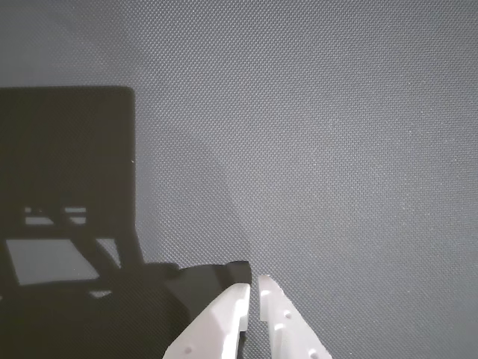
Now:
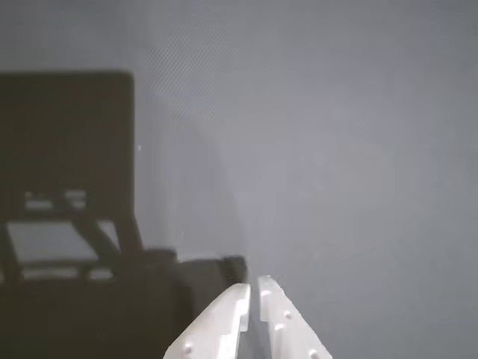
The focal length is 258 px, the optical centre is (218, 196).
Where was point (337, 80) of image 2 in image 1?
[334, 89]
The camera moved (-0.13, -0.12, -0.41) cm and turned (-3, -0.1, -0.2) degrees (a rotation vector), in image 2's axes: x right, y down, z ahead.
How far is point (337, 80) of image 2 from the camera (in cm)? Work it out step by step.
Same point in image 1: (334, 89)
Lens distortion: small
With the camera's turn undone = (334, 89) rotated by (3, 0.1, 0.2) degrees = (338, 73)
Shift in y = 73 - 80 = -7 px, too small to triangulate
Estimated depth ~ 12.4 cm
